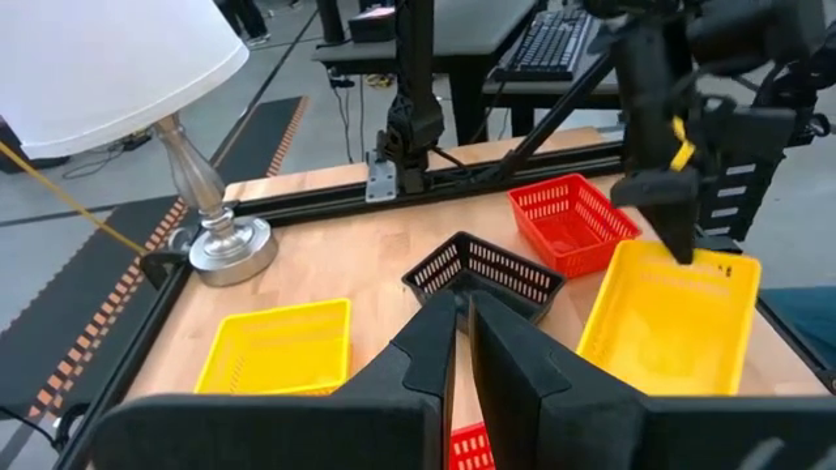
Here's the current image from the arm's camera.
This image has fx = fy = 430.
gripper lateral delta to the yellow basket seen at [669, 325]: Right: 21.9 cm
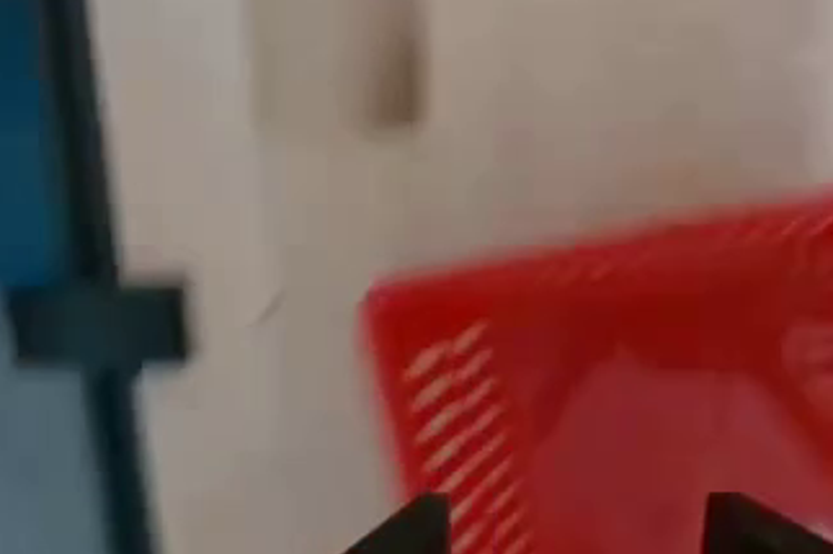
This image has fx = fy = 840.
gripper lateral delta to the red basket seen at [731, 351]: Right: 4.9 cm
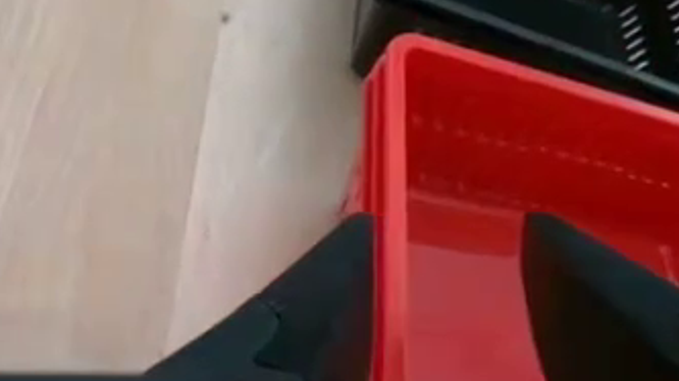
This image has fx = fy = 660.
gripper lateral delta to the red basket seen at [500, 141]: Right: 2.5 cm
